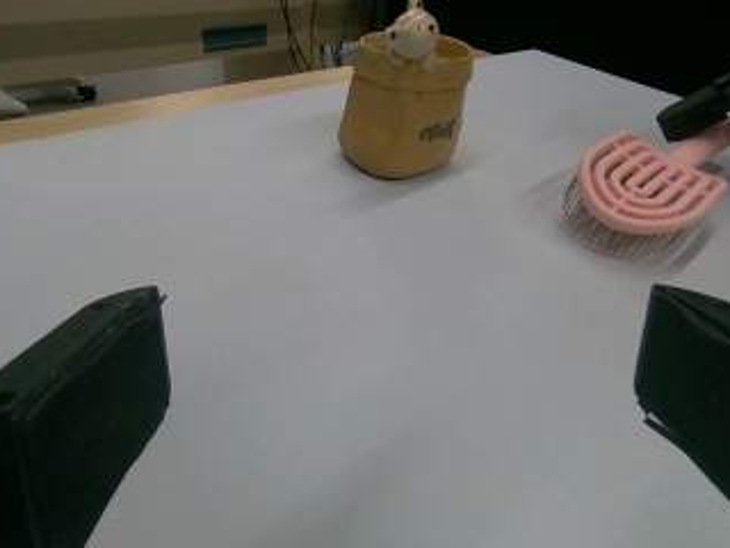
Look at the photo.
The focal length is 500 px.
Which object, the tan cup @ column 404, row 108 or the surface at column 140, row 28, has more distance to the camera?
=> The surface at column 140, row 28, I'd say.
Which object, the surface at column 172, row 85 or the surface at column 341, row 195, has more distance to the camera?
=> The surface at column 172, row 85, I'd say.
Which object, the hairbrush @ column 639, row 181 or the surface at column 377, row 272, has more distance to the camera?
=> The hairbrush @ column 639, row 181, I'd say.
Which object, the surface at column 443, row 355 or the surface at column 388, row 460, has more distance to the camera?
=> The surface at column 443, row 355, I'd say.
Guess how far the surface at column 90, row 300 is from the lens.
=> 215 mm or so.
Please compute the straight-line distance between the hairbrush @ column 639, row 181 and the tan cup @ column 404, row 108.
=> Approximately 148 mm.
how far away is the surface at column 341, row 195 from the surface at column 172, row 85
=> Roughly 2031 mm.
